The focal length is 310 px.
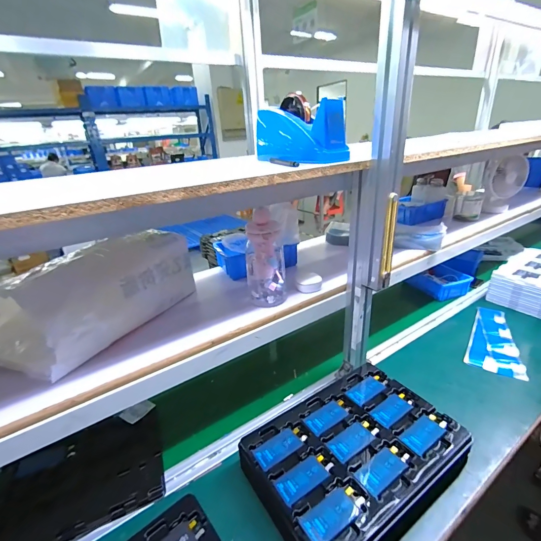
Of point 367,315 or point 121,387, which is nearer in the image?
point 121,387

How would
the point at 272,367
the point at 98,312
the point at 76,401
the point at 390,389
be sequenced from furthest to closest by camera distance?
the point at 272,367, the point at 390,389, the point at 98,312, the point at 76,401

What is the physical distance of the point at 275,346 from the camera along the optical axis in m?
1.068

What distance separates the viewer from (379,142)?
519 mm

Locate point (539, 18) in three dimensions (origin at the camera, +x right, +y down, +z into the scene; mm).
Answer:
(1131, -1060, 1306)

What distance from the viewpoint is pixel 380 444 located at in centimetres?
52.1

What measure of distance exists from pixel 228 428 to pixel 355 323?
0.347m

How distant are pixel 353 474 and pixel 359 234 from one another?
0.411 meters

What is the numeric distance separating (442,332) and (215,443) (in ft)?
2.159

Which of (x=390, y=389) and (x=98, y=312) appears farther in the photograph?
(x=390, y=389)

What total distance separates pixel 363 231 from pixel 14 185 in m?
0.664

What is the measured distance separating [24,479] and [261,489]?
43.1cm

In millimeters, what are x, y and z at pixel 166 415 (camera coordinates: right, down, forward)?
(-226, 314, 674)

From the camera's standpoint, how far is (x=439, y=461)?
48.6 centimetres

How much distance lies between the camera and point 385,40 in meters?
0.469

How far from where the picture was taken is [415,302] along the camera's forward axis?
1.279 metres

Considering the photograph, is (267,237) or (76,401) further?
(267,237)

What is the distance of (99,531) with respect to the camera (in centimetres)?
47.6

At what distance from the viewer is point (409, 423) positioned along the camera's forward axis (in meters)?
0.553

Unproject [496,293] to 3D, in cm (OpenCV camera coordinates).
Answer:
(70.7, 7.3, 97.2)

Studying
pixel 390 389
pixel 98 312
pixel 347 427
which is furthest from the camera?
pixel 390 389

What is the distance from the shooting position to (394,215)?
56.1 cm

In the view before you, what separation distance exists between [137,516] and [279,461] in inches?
9.32
